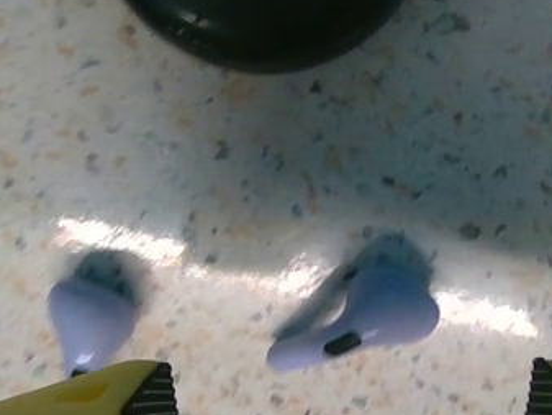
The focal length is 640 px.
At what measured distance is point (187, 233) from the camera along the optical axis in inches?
4.76

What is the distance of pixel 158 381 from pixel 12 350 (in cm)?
6.0

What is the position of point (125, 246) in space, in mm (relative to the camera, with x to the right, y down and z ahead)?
(-28, 7, 124)

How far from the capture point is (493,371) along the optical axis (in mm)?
121

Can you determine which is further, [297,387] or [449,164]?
[297,387]

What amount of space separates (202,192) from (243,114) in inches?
0.66

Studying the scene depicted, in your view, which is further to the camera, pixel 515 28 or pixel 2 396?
pixel 2 396

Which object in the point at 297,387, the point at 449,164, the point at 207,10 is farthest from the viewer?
the point at 297,387

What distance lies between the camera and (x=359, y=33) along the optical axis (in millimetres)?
87

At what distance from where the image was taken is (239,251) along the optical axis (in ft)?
0.395

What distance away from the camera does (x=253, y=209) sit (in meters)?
0.117

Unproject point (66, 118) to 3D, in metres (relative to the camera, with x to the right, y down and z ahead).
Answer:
(-0.037, -0.016, 0.116)

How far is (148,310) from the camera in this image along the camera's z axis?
0.422 feet

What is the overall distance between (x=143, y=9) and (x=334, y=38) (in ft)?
0.089

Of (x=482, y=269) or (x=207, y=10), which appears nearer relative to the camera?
(x=207, y=10)

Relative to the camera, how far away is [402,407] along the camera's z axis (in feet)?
0.418

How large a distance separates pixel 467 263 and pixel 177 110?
58 mm

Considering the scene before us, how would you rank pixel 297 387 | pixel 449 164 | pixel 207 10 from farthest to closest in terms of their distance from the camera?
1. pixel 297 387
2. pixel 449 164
3. pixel 207 10

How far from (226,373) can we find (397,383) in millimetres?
33

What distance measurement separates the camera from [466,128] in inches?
4.14

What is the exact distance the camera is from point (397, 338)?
111mm

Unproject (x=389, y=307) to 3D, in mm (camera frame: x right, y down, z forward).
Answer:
(19, 17, 108)

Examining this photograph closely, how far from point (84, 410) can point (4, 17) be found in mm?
69
